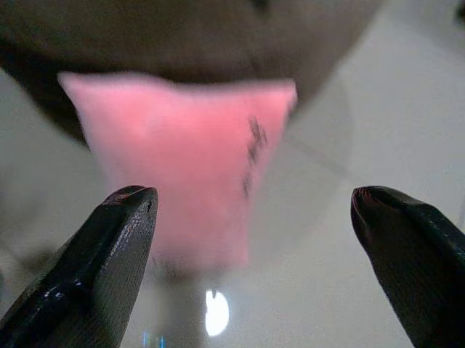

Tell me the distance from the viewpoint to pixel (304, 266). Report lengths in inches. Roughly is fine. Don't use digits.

Twenty-four inches.

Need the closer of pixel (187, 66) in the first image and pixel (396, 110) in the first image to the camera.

Pixel (187, 66) in the first image.

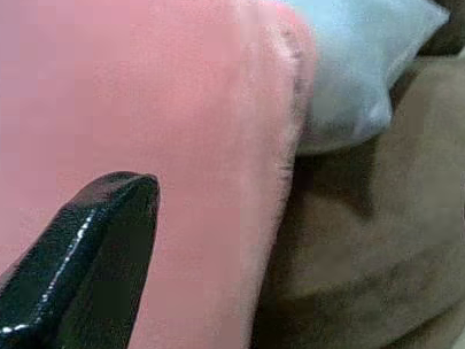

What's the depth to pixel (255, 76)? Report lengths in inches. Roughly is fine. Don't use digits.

Ten inches.

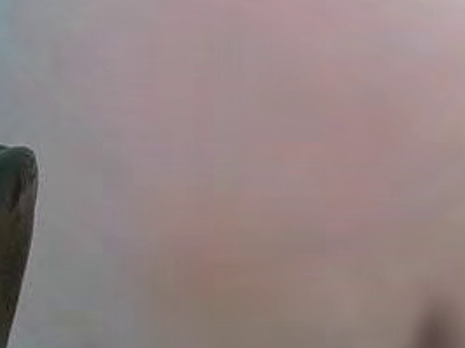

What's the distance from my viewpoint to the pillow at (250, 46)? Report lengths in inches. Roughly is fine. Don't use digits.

Six inches.

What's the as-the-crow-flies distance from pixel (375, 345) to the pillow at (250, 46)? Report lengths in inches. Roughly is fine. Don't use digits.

Three inches.

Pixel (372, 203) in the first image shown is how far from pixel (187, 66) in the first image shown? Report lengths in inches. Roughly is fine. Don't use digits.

Thirteen inches.

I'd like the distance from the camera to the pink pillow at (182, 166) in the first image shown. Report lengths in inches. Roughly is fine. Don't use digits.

Fifteen inches.

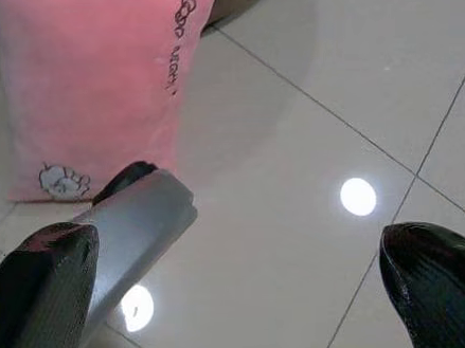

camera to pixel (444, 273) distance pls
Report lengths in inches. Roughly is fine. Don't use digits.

Three inches.

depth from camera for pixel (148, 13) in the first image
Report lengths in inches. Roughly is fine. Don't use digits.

Fourteen inches.

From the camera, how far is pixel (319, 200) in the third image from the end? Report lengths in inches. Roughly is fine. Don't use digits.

Eighteen inches.

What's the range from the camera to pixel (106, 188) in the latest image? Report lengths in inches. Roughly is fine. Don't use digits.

Sixteen inches.

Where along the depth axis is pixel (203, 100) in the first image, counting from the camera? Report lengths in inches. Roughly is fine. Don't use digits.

Fifteen inches.

